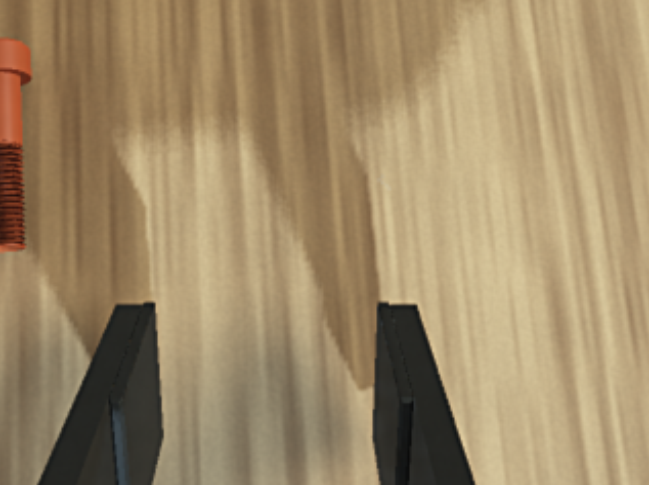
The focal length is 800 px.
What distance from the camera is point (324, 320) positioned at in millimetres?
134

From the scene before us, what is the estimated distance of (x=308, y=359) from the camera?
133 mm

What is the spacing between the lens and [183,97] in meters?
0.136

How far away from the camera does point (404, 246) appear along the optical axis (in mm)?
138

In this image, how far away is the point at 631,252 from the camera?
0.144 meters
